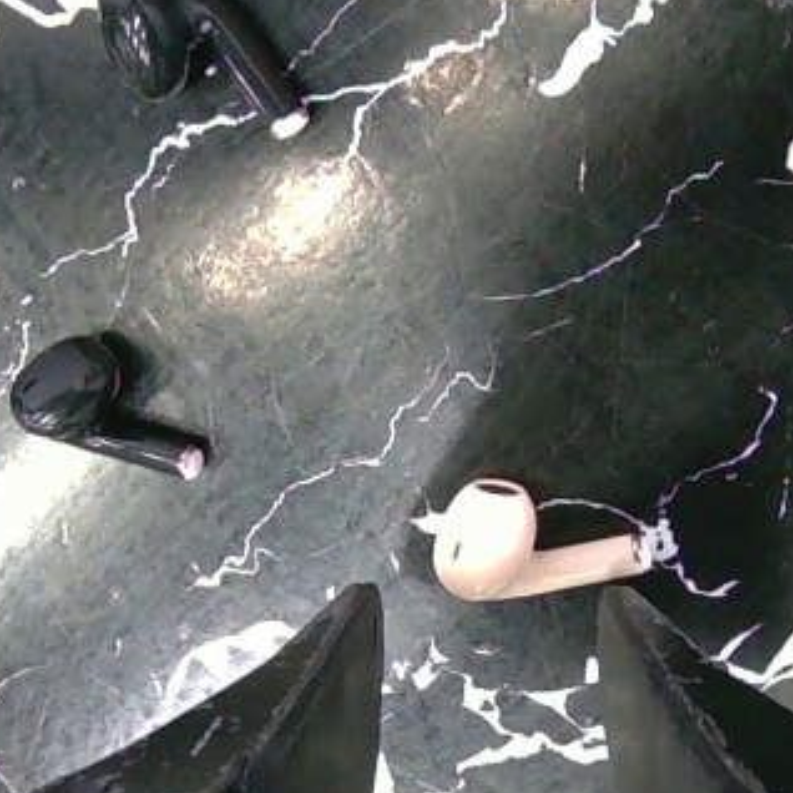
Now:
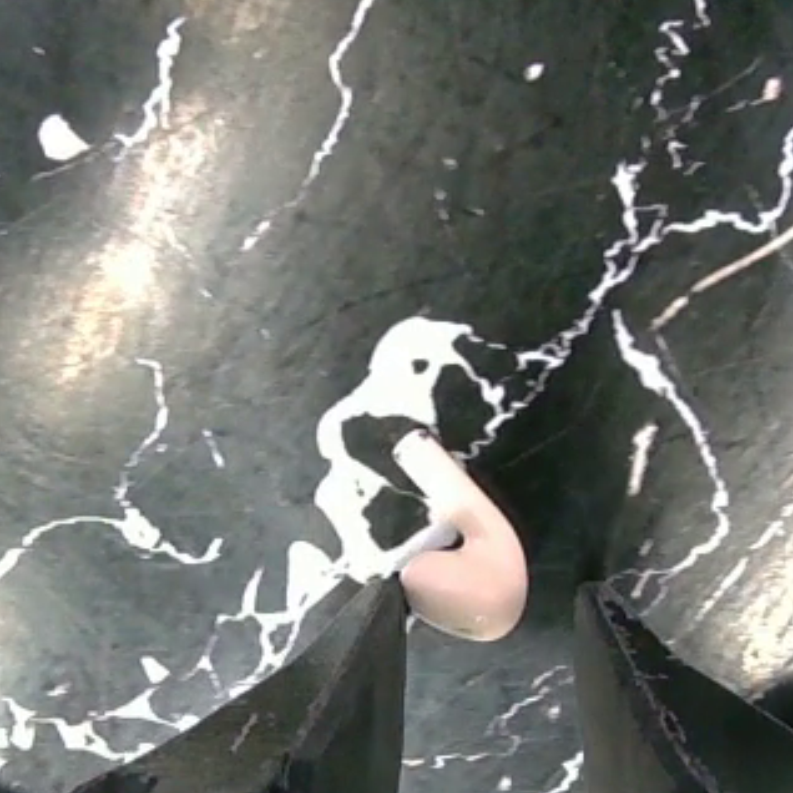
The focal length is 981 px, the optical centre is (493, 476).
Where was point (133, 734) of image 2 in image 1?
[535, 718]
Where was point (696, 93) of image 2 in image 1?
out of view
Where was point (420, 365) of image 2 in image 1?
out of view
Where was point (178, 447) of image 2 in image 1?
[748, 482]
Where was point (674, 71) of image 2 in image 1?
out of view
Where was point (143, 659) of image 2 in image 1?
[588, 658]
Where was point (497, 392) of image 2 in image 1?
out of view
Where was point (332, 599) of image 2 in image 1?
out of view
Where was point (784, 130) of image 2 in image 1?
out of view
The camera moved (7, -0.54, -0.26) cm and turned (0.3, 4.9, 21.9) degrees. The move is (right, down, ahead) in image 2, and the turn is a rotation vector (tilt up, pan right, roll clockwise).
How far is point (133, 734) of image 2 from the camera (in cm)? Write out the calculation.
Same point in image 1: (535, 718)
Lens distortion: small
Corrected for the turn = (535, 718) rotated by (-0.3, -4.9, -21.9) degrees = (541, 705)
Shift in x = 541 − 133 = 408 px
Pixels from centre = 541 − 493 = 48 px
Depth = (focal length × move right − pixels from centre × move ahead) / shift = (981 × 7 − 48 × (-0.26)) / 408 = (6867 − (-12.48)) / 408 = 6879.48 / 408 = 16.9 cm
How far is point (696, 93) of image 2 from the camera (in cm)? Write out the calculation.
Same point in image 1: out of view, so can't triangulate
Depth ≈ 12.4 cm
